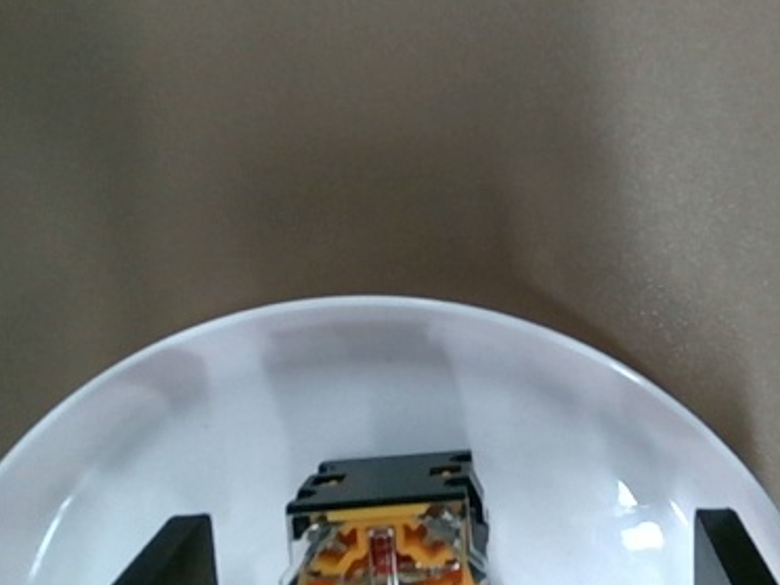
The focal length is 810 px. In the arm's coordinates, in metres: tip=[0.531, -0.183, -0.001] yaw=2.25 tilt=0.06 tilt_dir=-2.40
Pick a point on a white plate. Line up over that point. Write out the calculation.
White plate: pixel (212, 424)
Spot straight below the gripper: (454, 525)
Offset right in the image ~ -0.048 m
Offset up in the image ~ 0.021 m
Image right, in the arm's axes = (cos(yaw), sin(yaw)) = (cos(2.25), sin(2.25)) = (-0.628, 0.778)
Image up, in the arm's axes = (-sin(yaw), cos(yaw)) = (-0.778, -0.628)
Move = offset right * image right + offset up * image up = -0.048 * (-0.628, 0.778) + 0.021 * (-0.778, -0.628) = (0.014, -0.051) m
Target = tip + move = (0.531, -0.183) + (0.014, -0.051) = (0.545, -0.234) m
Length of the move = sqrt(0.014**2 + (-0.051)**2) = 0.053 m
Lined up already (within 0.02 m)? 0.053 >= 0.02, so no
